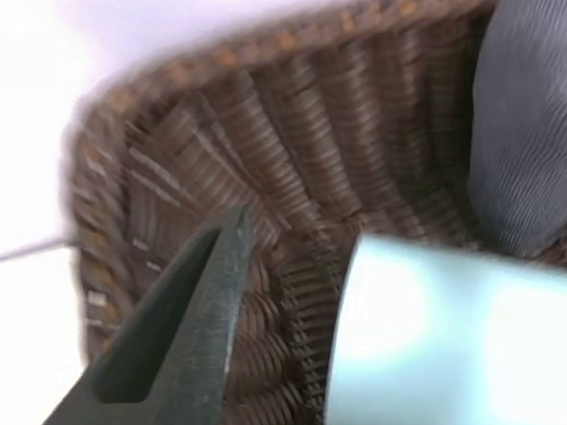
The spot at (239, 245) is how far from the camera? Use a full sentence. Relative to the camera, the spot at (239, 245) sits at a depth of 12.2 centimeters.
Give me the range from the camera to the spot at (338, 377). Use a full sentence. The z-distance from the camera to the spot at (338, 377) is 17.0 centimeters.
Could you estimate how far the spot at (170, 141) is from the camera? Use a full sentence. The camera sees the spot at (170, 141) at a depth of 21.2 centimeters.
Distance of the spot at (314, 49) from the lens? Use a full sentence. From the lens, the spot at (314, 49) is about 19.6 centimeters away.
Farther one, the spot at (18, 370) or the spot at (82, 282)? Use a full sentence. In terms of distance to the camera, between the spot at (18, 370) and the spot at (82, 282) the larger belongs to the spot at (18, 370).
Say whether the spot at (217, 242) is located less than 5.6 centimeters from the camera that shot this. no
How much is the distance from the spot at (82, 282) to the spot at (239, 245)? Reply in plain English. Straight-line distance, the spot at (82, 282) to the spot at (239, 245): 7.9 centimeters.
